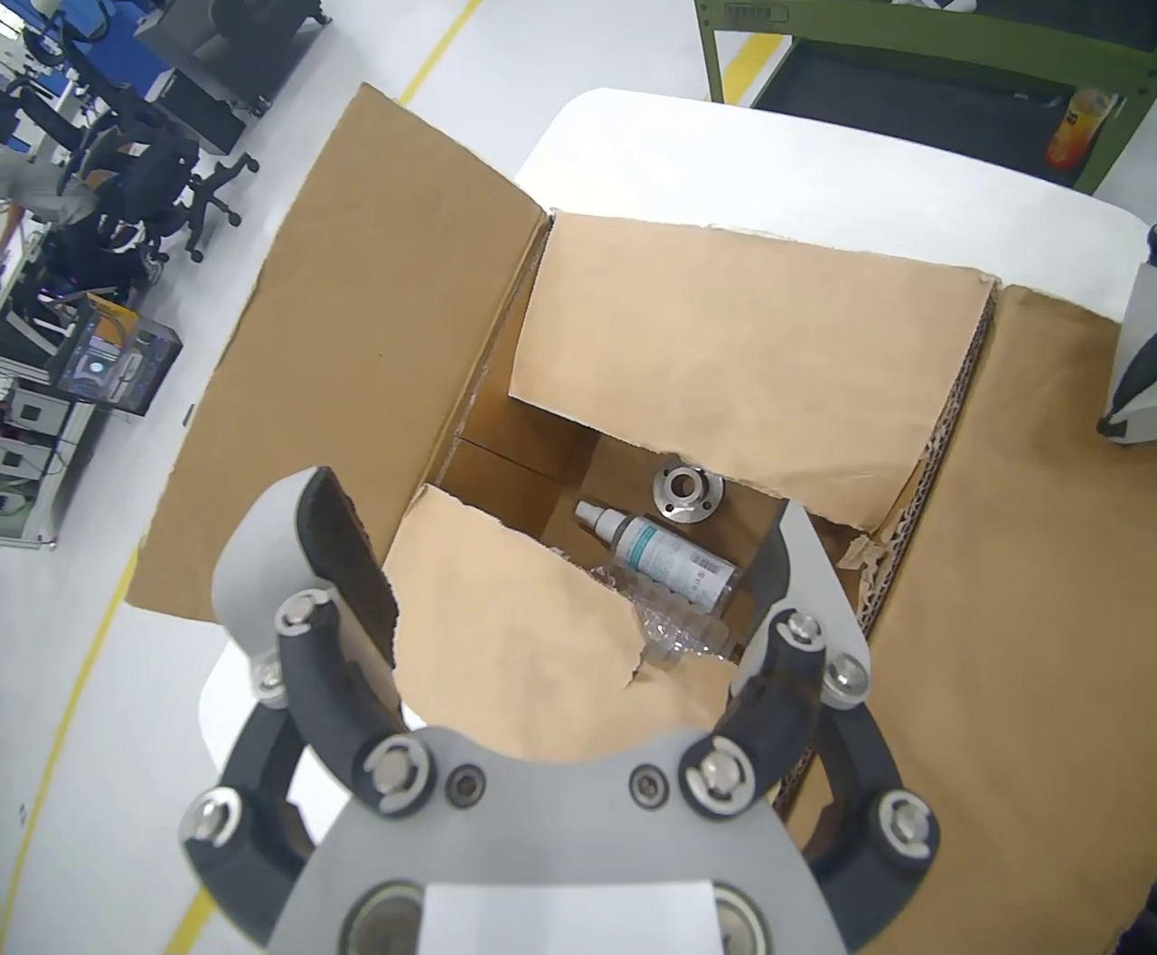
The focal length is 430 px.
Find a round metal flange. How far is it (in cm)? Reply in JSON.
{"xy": [688, 493], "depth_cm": 35.6}
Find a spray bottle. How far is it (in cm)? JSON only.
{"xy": [663, 554], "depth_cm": 32.3}
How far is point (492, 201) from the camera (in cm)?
25.5
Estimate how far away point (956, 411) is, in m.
0.166
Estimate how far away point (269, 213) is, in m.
2.028
